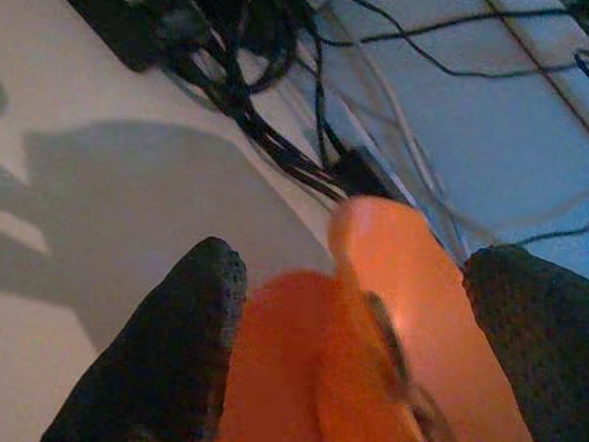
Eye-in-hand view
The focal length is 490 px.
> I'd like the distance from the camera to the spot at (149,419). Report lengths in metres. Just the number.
0.062
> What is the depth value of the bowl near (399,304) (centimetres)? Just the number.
24.5
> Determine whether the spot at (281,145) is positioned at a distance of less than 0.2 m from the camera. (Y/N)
N
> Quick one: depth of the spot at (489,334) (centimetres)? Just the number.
9.5
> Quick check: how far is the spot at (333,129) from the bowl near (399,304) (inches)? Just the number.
11.4
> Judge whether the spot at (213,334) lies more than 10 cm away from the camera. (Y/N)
N
